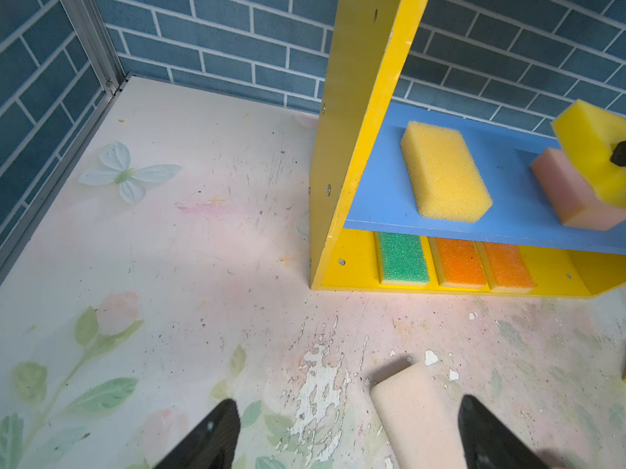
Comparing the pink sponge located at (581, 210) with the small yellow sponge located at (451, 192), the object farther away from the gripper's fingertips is the pink sponge.
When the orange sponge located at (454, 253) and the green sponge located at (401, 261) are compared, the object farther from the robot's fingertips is the orange sponge.
